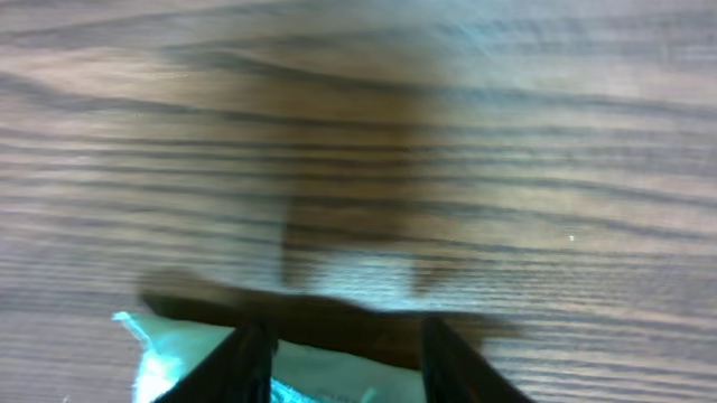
[request] Distance of the point at (193, 131) from the lens (cm)? Digits only.
[reply] 9.8
[request] Check: the point at (359, 298) nearer than 20 cm to camera?
[reply] Yes
[request] Determine whether the point at (361, 202) is positioned at a distance of less than 4 cm from the camera.
[reply] No
[request] If I'm looking through this camera, how far away is the point at (245, 35) (cm)? Digits only.
[reply] 9.0
[request] From this vantage point, how far off is the point at (635, 149) (cm)? Digits only.
[reply] 9.4
[request] How far apart, point to point, are the point at (193, 131) and the point at (635, 149) (cm)? Digits only.
[reply] 11.7
